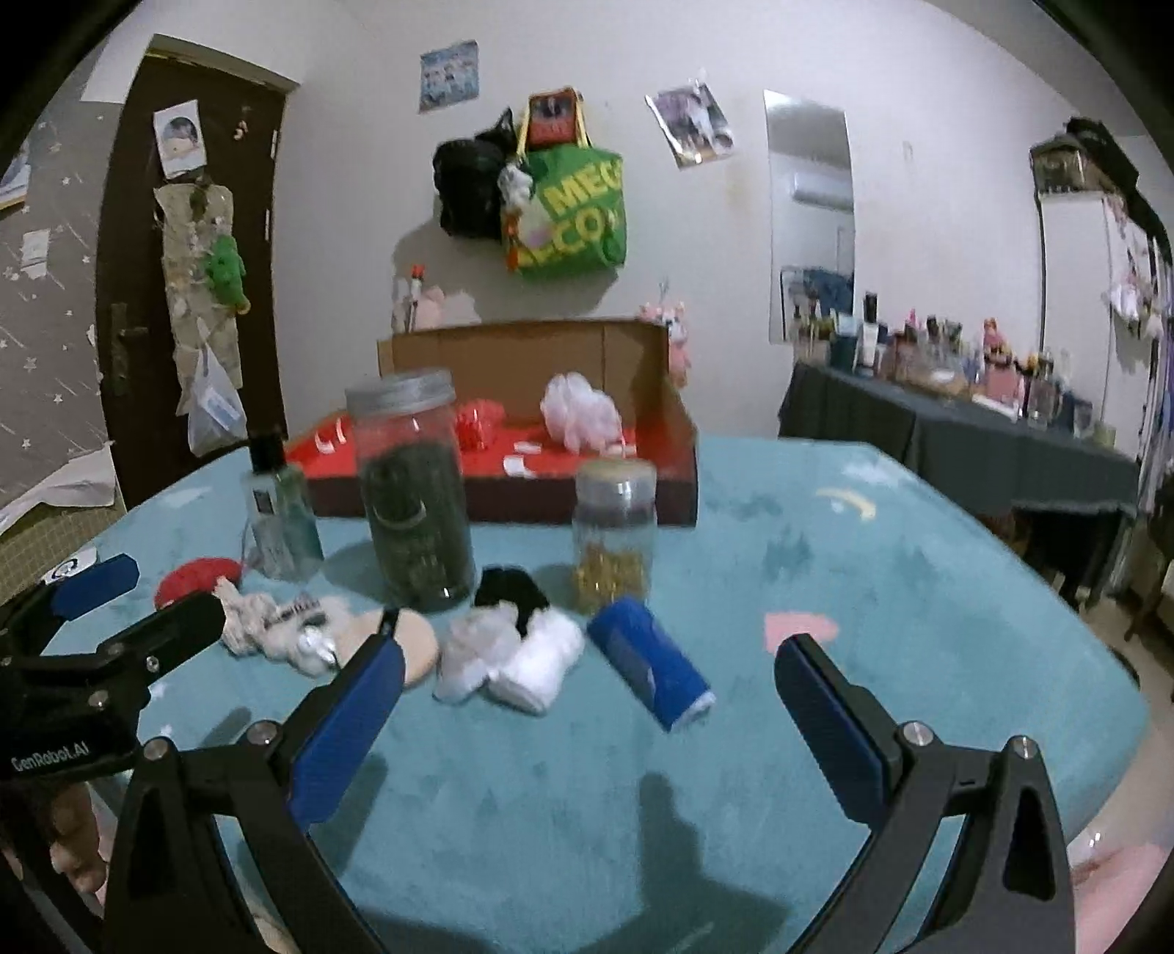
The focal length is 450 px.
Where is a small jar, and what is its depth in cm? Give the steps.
Pixel: (613, 525)
Edge pixels: (573, 536), (655, 536)
Apparent size = 655 − 573 = 82 px
Real size ≈ 4.2 cm
Depth = focal length × real size / apparent size = 450 × 4.2 / 82 = 23.0 cm
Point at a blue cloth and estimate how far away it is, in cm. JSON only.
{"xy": [486, 826], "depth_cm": 12.7}
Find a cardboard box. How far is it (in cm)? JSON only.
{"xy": [507, 365], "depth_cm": 53.8}
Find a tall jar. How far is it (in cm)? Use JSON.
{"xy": [401, 415], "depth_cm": 19.3}
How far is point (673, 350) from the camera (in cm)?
121.0
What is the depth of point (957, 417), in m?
0.661
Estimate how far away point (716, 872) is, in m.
0.108
